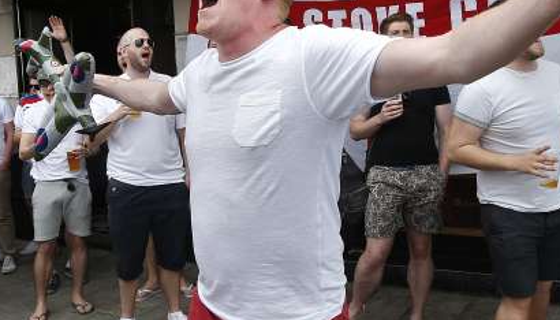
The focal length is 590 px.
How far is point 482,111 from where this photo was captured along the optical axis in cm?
281

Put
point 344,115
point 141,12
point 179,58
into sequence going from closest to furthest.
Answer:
point 344,115 < point 179,58 < point 141,12

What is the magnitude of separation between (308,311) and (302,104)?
23.3 inches

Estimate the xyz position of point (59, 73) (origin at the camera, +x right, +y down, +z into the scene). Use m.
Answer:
(-0.86, -0.34, 2.40)

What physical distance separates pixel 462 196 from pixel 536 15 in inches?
143

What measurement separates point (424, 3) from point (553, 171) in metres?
1.82

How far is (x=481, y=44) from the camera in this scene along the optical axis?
1.10 meters

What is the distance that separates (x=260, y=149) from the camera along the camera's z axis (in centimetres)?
160

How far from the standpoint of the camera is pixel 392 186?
362 cm

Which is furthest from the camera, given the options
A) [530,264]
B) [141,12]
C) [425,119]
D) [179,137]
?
[141,12]

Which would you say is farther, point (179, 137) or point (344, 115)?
point (179, 137)

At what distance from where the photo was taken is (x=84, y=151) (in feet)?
15.3

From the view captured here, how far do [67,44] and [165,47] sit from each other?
14.1 feet

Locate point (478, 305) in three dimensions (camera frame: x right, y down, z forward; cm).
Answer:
(144, 105, 420)

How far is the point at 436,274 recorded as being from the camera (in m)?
4.57

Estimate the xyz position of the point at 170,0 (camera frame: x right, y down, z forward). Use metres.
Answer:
(-1.31, -1.92, 7.18)

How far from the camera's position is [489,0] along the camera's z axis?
147 inches

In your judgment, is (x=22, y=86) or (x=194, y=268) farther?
(x=22, y=86)

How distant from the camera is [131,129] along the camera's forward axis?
4100mm

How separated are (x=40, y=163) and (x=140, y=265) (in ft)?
4.72

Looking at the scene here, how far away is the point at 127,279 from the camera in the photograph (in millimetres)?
4198

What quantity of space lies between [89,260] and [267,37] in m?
5.25

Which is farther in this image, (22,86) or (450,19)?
(22,86)
